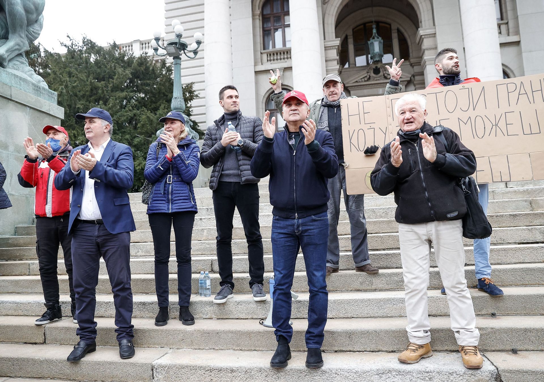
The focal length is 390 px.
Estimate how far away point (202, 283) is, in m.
4.754
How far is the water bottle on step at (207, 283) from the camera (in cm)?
473.4
